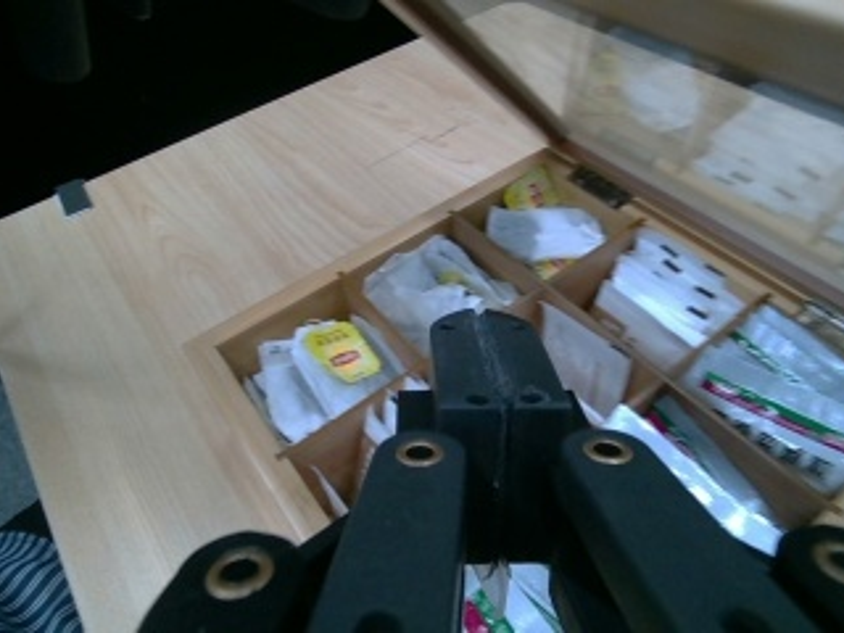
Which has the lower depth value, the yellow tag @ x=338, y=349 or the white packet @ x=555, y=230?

That would be the yellow tag.

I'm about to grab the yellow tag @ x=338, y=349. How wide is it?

Looks like 22 mm.

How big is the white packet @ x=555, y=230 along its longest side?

Probably 59 mm.

